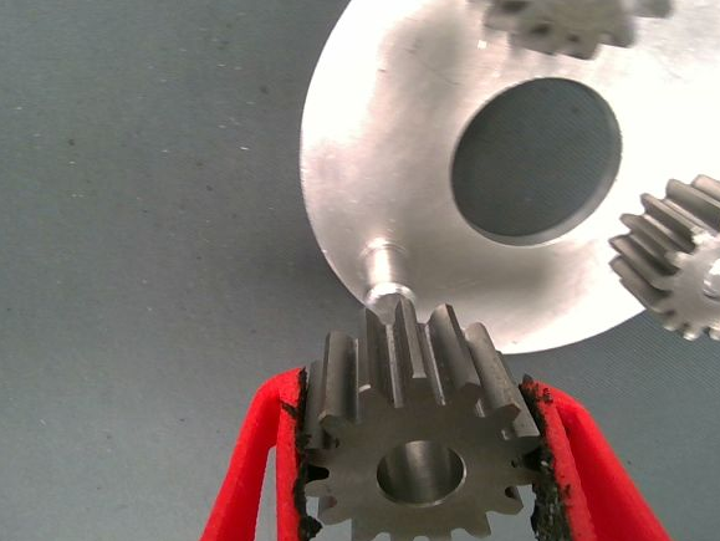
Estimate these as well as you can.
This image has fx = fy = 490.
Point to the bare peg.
(x=387, y=282)
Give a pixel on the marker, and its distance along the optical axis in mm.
not in this picture
